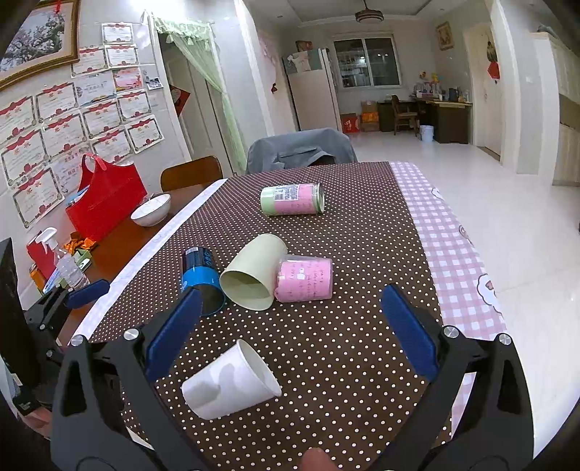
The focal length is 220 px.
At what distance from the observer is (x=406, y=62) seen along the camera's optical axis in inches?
132.22

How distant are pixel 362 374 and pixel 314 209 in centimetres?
33.8

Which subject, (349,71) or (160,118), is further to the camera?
(349,71)

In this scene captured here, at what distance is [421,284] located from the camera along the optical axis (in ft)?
0.883

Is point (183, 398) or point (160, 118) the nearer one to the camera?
point (183, 398)

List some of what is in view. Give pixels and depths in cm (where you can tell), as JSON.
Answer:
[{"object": "pink-and-green cup", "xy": [292, 199], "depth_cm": 46.9}, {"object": "pink cup", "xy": [305, 279], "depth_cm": 27.3}, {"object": "dotted worktop", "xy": [326, 344], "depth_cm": 23.8}, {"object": "white paper cup", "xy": [230, 380], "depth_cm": 15.1}, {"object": "green cup", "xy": [252, 277]}]

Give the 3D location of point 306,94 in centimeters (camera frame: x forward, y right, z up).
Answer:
(338.1, 27.0, 226.7)

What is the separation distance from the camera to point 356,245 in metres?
0.377

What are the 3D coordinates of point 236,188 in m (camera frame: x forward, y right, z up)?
(0.740, -0.184, 0.125)

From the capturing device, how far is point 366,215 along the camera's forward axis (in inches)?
17.54

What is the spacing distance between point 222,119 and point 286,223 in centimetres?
223.5

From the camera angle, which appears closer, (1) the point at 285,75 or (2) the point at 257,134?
(2) the point at 257,134

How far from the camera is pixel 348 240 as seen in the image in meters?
0.393

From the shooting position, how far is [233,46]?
1803 mm

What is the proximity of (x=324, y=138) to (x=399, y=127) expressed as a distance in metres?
3.942

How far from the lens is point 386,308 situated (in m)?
0.104

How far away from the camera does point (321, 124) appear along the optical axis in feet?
11.975

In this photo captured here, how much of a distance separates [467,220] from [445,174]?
3.213 ft
